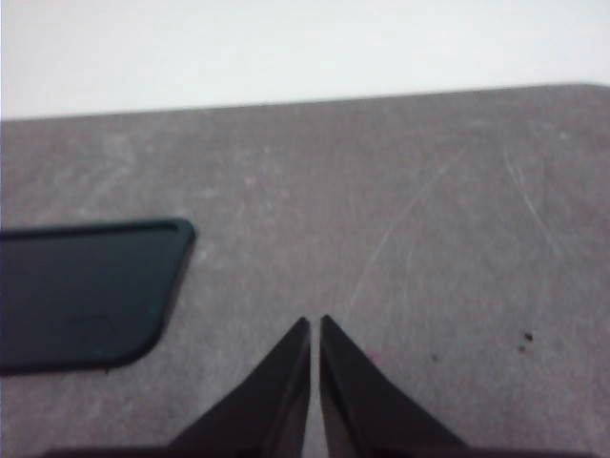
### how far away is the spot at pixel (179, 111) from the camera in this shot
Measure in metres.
0.670

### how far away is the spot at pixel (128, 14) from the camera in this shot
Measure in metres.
0.605

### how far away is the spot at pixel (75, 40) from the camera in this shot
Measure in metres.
0.619

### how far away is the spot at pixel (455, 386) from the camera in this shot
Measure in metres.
0.237

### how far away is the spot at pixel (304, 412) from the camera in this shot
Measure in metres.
0.107

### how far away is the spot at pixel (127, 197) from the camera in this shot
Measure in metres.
0.440

